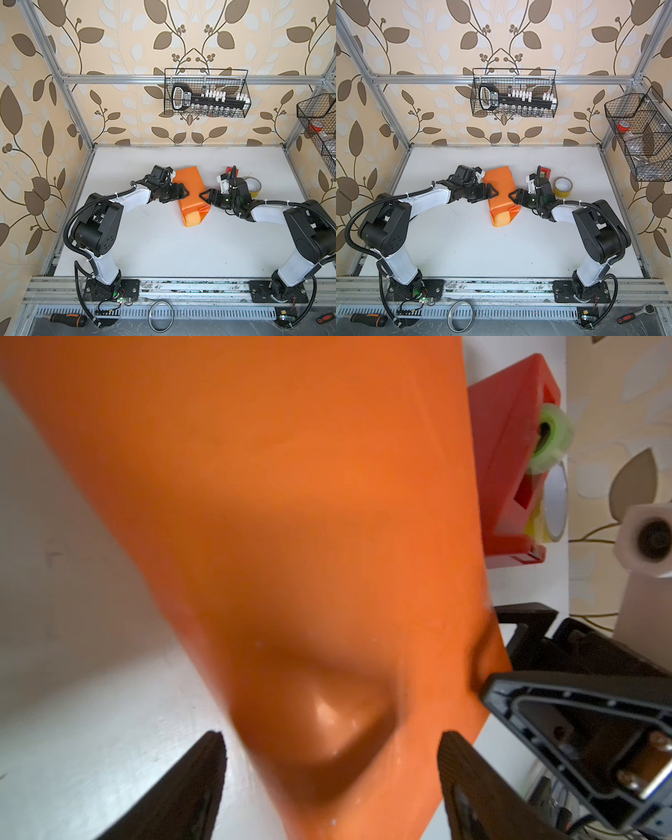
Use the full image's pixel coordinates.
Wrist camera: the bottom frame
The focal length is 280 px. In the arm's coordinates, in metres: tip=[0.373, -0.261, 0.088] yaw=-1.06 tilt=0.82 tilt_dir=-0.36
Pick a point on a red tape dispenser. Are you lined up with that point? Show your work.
Red tape dispenser: pixel (507, 458)
Where the gripper would land if lowered straight down: (241, 691)
Offset right in the picture ≈ 0.188 m
Offset up in the picture ≈ 0.150 m
Picture right, in the arm's axes = (cos(yaw), sin(yaw)) = (cos(-1.06), sin(-1.06)) = (0.489, -0.872)
Picture up, in the arm's axes = (-sin(yaw), cos(yaw)) = (0.872, 0.489)
Move = offset right * picture right + offset up * picture up = 0.188 * (0.489, -0.872) + 0.150 * (0.872, 0.489) = (0.223, -0.091) m
Goal = tip + move = (0.373, -0.261) + (0.223, -0.091) = (0.596, -0.352) m
Length of the move = sqrt(0.223^2 + (-0.091)^2) = 0.241 m
Lined up (within 0.02 m)? 0.241 >= 0.02, so no
